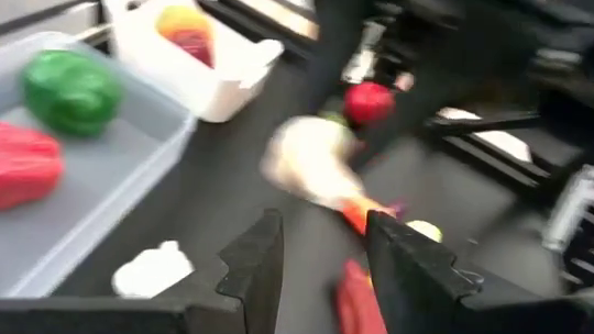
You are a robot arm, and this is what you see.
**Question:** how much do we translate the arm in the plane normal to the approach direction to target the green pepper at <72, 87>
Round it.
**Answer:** 0.22 m to the left and 0.01 m up to line up with the green pepper at <72, 87>.

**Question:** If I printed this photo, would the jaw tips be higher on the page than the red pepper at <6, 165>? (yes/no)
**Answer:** No.

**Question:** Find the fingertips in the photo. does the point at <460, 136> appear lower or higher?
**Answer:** The point at <460, 136> is higher in the photo.

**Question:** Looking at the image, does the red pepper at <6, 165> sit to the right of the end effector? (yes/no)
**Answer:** No.

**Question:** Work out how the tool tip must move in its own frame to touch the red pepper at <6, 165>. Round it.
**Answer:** Using the gripper's own axes, the move from the fingertips to the red pepper at <6, 165> is 0.24 m to the left, 0.04 m down and 0.16 m forward.

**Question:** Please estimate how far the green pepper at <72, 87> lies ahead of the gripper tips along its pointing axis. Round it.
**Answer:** Estimated 0.25 m.

